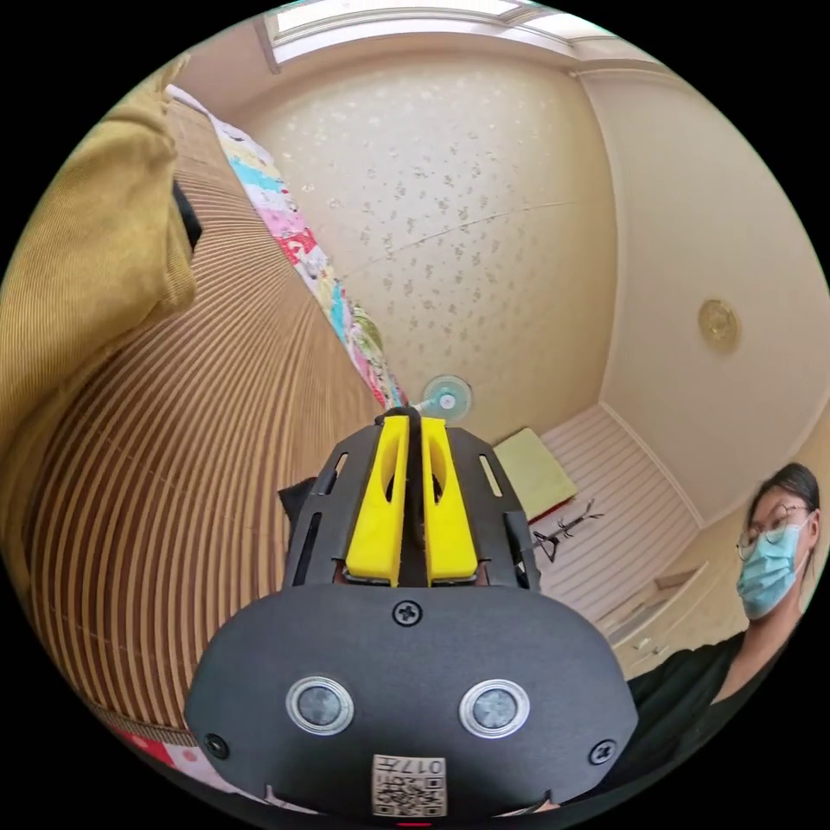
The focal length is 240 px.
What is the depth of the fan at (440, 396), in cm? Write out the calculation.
Physical size ≈ 47.5 cm
Endpoints: (425, 387), (468, 413)
Size in the image = √((468 - 425)² + (413 - 387)²) = 50 px
Distance = focal length · physical size / size in the image = 240 · 47.5 / 50 = 228.0 cm
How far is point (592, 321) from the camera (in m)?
2.589
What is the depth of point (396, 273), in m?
1.813
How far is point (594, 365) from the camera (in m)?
3.123
